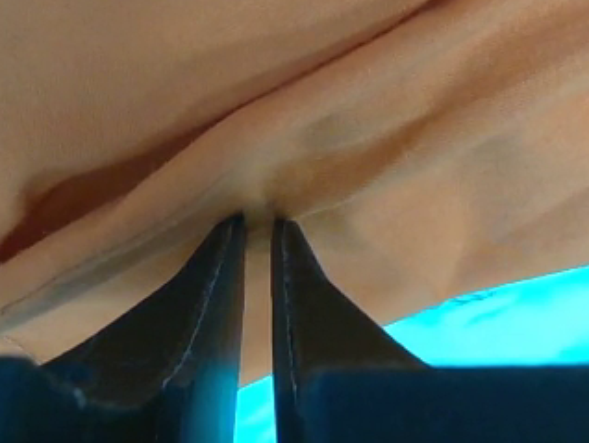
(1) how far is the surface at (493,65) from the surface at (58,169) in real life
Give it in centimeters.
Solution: About 8.0 centimetres.
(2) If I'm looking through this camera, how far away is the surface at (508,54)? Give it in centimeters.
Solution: About 12.7 centimetres.
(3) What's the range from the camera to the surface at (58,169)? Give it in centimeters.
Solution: About 12.9 centimetres.
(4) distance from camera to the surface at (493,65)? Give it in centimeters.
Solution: About 12.8 centimetres.
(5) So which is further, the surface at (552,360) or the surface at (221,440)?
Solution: The surface at (552,360).
